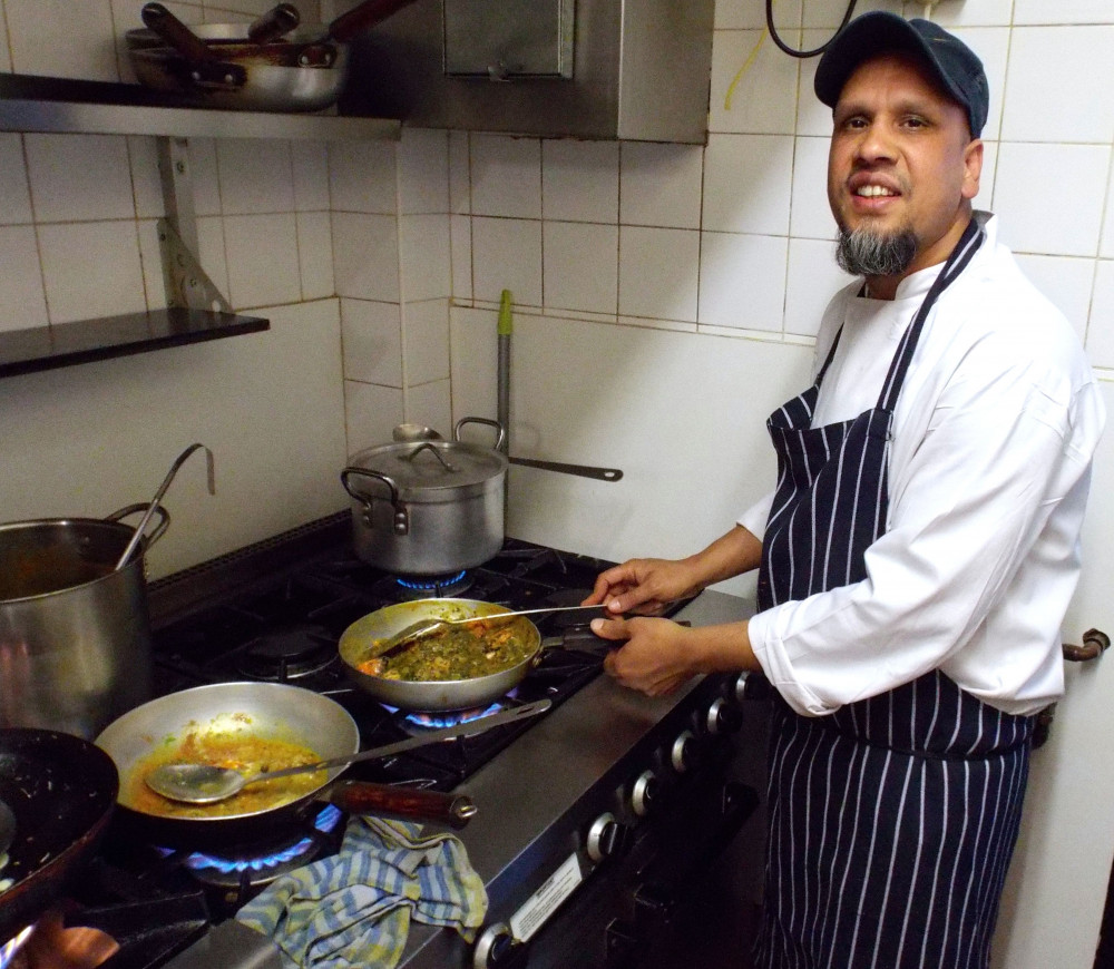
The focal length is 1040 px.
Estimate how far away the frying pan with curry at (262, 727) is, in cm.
108.2
